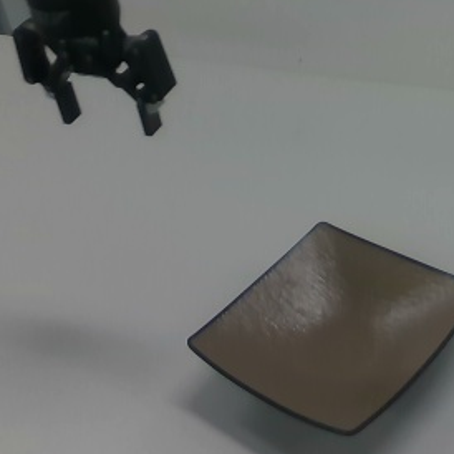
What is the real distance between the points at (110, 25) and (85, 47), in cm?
3.7
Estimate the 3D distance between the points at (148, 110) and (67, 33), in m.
0.105
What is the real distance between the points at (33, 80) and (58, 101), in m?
0.030
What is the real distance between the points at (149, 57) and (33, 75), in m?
0.136
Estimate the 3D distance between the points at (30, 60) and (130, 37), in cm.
11.4
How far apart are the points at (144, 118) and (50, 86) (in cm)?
10.0
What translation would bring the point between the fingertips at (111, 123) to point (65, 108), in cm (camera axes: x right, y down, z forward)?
-4.5, -1.4, 0.1
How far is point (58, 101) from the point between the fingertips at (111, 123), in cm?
5.3
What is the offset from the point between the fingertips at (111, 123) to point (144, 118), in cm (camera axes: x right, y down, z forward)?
3.9, -0.4, -3.8
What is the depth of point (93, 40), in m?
0.887
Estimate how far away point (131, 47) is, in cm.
87.2
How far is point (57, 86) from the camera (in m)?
0.946
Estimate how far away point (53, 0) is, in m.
0.842
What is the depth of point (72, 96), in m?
0.968
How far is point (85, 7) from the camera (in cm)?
85.2
